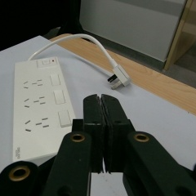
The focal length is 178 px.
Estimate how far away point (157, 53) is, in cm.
136.4
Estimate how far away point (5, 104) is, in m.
0.30
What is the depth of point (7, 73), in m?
0.36
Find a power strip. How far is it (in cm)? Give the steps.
Position in the image: (38, 107)
Edges: (14, 108), (73, 109)
Apparent size = √((73 − 14)² + (109 − 108)²) = 59 px
Actual size ≈ 8.6 cm
Distance = focal length × actual size / apparent size = 178 × 8.6 / 59 = 25.9 cm
